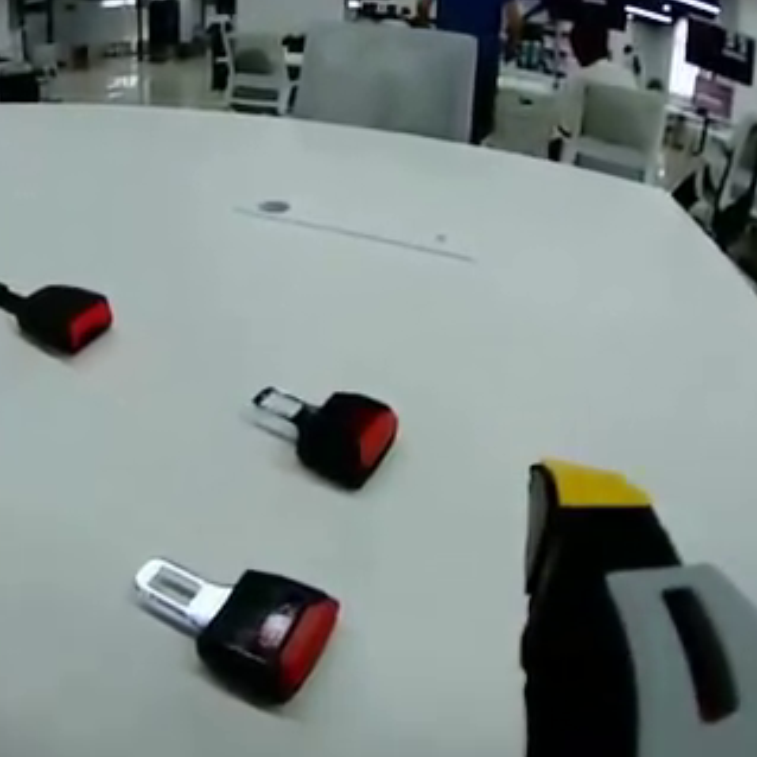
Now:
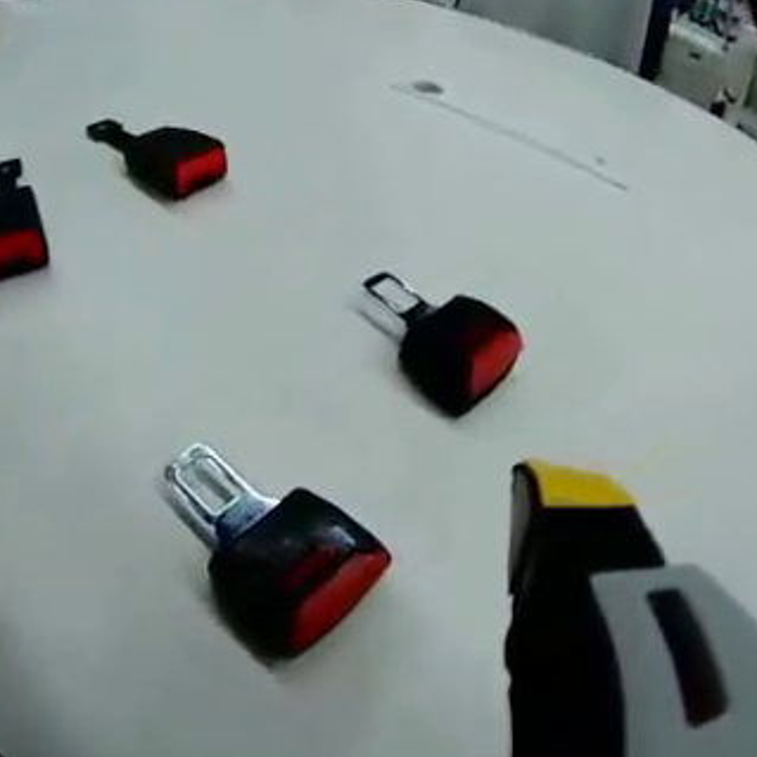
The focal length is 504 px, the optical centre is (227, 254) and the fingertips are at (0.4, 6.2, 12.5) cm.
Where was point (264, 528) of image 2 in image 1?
[230, 607]
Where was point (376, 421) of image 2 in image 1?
[288, 505]
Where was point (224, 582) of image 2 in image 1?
[211, 658]
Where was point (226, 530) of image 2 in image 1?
[199, 618]
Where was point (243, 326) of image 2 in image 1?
[159, 455]
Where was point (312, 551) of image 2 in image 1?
[276, 614]
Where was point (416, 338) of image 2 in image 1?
[308, 435]
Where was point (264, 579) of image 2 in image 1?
[245, 646]
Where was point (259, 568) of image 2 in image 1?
[238, 639]
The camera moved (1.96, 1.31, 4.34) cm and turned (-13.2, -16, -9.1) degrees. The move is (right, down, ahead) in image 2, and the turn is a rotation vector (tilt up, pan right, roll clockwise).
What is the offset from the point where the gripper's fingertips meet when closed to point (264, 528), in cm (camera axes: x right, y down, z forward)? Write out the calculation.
In image 1: (230, 607)
Lens distortion: too large to triangulate
Estimated depth ≈ 14.5 cm
Right of the camera ≈ 1.2 cm
Down from the camera ≈ 8.8 cm
Offset = (right, down, depth) - fingertips = (1.2, 8.8, 14.5) - (0.4, 6.2, 12.5) = (0.8, 2.6, 2.0) cm
Is that point where the fingertips would close? no
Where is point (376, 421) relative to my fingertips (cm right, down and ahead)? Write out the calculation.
In image 1: (288, 505)
Lens distortion: too large to triangulate
Estimated depth ≈ 20.6 cm
Right of the camera ≈ 6.5 cm
Down from the camera ≈ 7.3 cm
Offset = (right, down, depth) - fingertips = (6.5, 7.3, 20.6) - (0.4, 6.2, 12.5) = (6.1, 1.1, 8.1) cm
Is that point where the fingertips would close? no
